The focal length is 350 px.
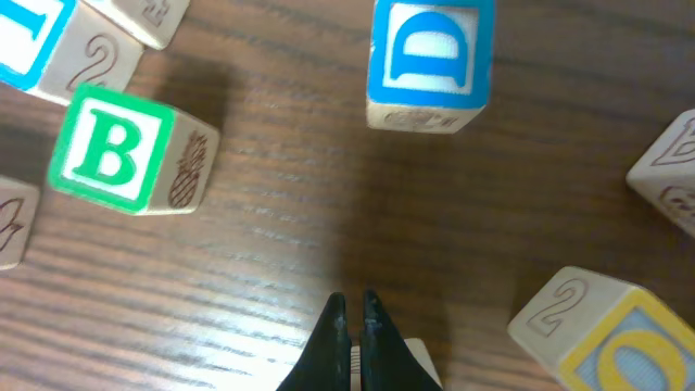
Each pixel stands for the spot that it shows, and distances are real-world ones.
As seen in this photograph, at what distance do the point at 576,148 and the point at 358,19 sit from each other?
3.33 inches

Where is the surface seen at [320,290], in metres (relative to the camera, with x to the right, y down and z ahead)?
(-0.008, 0.033, 0.119)

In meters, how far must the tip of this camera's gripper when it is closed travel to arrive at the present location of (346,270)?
0.026

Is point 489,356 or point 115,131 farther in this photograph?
point 489,356

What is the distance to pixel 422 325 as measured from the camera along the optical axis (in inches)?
4.59

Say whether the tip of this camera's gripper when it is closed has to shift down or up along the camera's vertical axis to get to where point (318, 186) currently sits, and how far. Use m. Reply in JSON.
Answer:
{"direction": "up", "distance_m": 0.037}

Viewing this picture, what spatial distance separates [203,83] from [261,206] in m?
0.049

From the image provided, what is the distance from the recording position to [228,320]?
12.1 cm

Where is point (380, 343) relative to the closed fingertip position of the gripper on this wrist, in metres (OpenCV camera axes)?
(0.007, -0.006, -0.028)

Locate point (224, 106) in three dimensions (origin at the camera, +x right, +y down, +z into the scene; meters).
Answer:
(-0.042, -0.031, 0.123)

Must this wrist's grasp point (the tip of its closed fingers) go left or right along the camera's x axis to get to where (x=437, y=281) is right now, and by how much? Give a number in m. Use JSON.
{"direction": "right", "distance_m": 0.031}

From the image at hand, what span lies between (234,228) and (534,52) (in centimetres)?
11.8

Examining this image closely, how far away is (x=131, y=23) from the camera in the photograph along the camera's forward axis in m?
0.108

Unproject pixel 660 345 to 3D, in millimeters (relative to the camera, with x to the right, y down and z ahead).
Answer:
(75, 36, 83)

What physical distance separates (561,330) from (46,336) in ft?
0.550

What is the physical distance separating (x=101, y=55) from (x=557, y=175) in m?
0.152

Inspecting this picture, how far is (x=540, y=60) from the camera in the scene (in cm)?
11.7

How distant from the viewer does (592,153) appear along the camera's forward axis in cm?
11.5

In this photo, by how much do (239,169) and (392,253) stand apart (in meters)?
0.060

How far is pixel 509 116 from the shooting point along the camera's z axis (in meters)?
0.117

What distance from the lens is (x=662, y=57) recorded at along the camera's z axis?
0.114 metres

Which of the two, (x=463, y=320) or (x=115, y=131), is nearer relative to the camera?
(x=115, y=131)

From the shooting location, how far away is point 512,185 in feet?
0.381

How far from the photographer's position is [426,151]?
0.118 meters

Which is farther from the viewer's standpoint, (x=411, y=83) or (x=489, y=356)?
(x=489, y=356)
